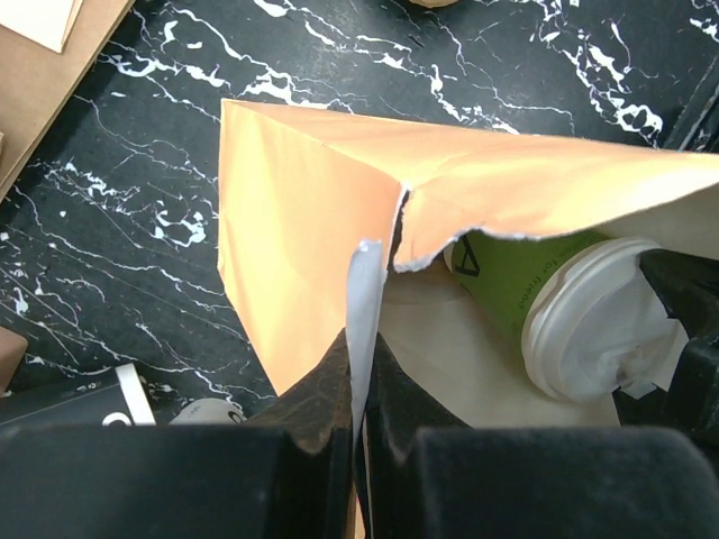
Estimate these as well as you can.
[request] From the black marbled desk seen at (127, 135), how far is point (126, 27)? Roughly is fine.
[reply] 3 inches
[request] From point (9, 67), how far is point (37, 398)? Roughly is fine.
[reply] 9 inches
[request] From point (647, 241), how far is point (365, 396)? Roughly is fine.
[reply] 7 inches
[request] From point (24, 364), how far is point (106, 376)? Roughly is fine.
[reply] 4 inches
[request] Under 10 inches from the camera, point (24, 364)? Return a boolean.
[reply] False
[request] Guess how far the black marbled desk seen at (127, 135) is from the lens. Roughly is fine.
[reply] 15 inches
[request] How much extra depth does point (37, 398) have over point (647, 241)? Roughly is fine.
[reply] 5 inches
